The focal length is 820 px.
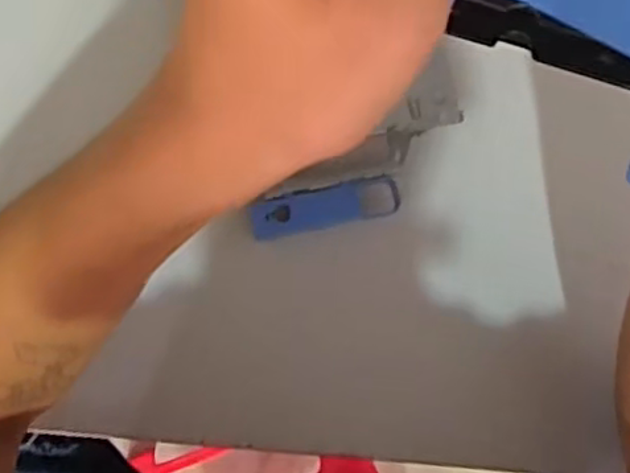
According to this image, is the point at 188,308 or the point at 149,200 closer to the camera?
the point at 149,200

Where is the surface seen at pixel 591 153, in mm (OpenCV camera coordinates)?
(154, -46, 453)

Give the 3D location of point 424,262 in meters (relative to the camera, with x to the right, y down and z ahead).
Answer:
(0.061, 0.014, 0.456)

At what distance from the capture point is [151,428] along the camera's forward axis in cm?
43.1

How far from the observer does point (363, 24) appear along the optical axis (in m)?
0.157

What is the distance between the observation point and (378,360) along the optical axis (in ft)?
1.474

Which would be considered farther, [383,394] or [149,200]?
[383,394]

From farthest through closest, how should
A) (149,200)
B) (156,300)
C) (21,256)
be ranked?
(156,300)
(21,256)
(149,200)

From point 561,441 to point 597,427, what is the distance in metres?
0.021

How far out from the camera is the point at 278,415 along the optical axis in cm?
43.8

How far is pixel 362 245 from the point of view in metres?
0.447

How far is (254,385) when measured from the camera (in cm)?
43.6

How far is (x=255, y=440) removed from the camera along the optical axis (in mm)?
437

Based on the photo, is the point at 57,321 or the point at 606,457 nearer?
the point at 57,321

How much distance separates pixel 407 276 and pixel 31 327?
22.5cm

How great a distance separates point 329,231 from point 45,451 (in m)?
0.324

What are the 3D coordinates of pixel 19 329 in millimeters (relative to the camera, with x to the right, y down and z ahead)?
(-102, 32, 285)

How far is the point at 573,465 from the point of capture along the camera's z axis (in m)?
0.458

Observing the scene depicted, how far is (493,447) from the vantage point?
46.0 cm

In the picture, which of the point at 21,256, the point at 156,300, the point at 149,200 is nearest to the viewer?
the point at 149,200

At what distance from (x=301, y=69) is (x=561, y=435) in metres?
0.357

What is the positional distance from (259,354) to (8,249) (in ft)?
0.616

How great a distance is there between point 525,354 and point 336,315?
4.43 inches
